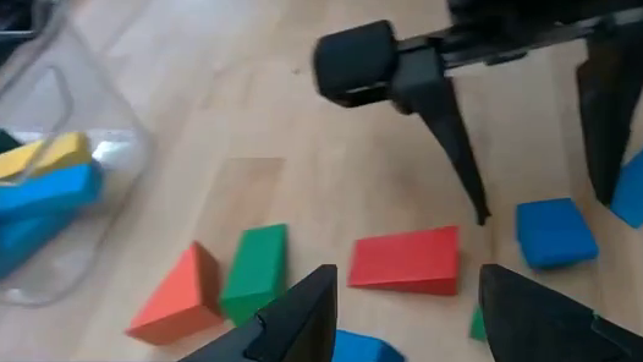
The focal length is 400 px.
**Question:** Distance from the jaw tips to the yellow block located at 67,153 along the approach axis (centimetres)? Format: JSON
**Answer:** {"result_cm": 17.7}

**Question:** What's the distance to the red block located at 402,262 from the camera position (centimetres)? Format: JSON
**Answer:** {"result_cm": 20.9}

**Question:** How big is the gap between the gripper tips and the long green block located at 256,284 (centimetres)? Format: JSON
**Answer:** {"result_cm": 12.0}

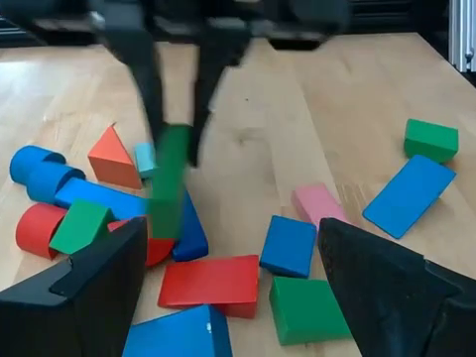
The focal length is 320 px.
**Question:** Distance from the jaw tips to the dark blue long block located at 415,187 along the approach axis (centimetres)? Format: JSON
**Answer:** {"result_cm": 12.1}

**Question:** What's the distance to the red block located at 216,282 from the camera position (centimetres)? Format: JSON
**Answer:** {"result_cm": 19.0}

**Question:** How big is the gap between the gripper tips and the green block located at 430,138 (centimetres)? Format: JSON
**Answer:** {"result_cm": 23.8}

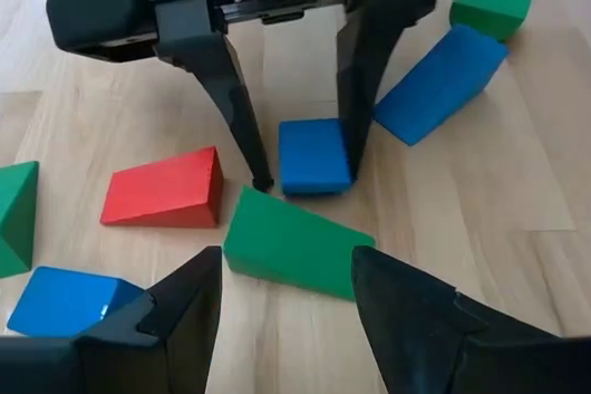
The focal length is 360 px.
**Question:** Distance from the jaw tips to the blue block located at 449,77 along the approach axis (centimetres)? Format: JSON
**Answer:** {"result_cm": 9.8}

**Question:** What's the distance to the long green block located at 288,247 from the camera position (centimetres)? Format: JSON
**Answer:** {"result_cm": 14.8}

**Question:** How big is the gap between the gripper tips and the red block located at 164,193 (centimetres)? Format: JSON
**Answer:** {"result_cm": 7.5}

